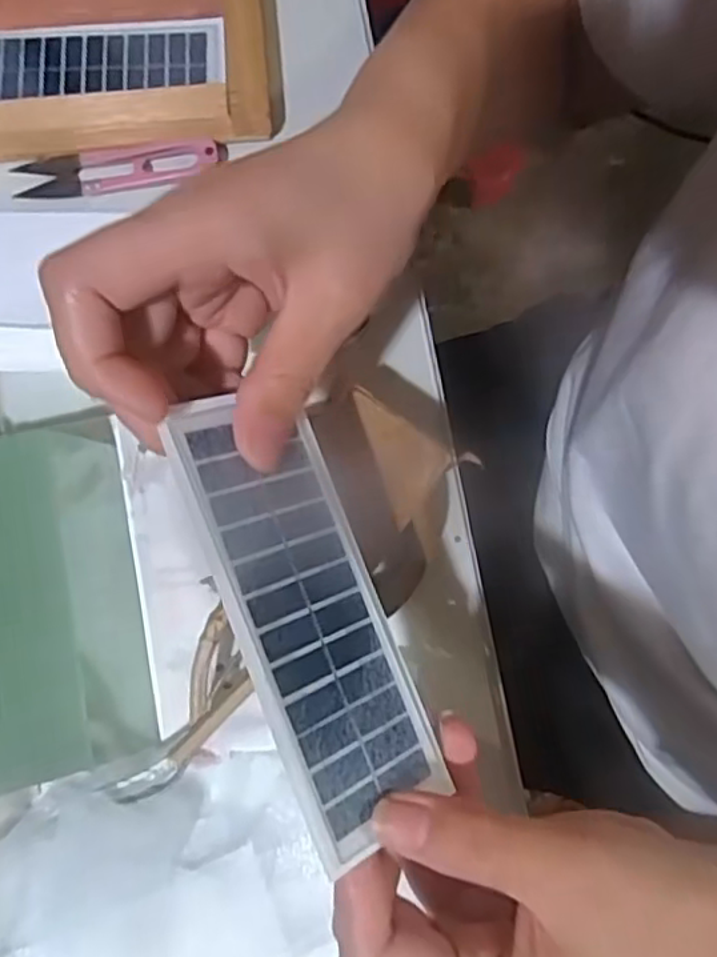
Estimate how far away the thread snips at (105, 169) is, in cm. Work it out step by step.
Edge pixels: (24, 190), (227, 159)
Physical size: about 10.3 cm
Size in pixels = sqrt((227 - 24)^2 + (190 - 159)^2) = 205 px
Focal length: about 760 px
Depth = focal length * physical size / size in pixels = 760 * 10.3 / 205 = 38.2 cm
